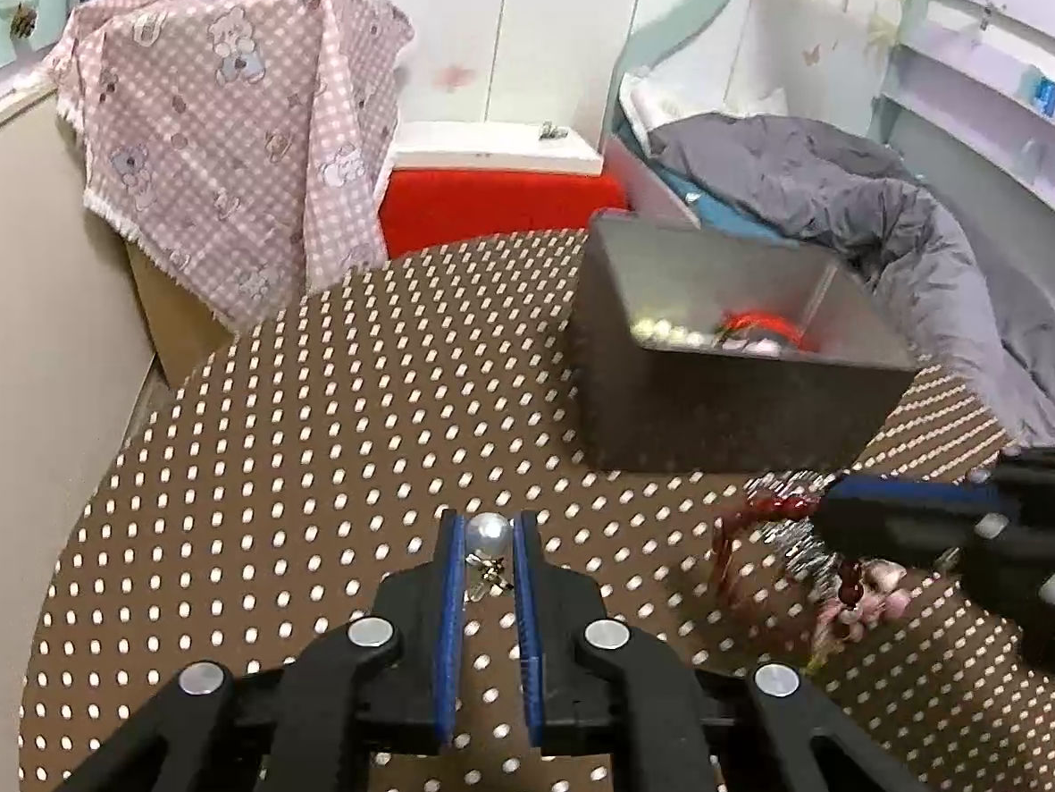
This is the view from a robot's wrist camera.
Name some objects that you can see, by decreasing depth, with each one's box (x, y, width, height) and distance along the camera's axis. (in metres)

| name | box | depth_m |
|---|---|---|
| red storage box | [380, 169, 248, 89] | 1.325 |
| dark brown box | [567, 214, 351, 259] | 0.192 |
| small blue object | [435, 515, 31, 229] | 0.084 |

